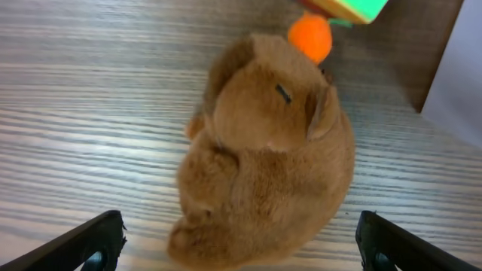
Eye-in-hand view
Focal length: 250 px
Q1. Am I, at my fingertips, closer than 40mm to the orange ball at (310, 38)?
A1. nope

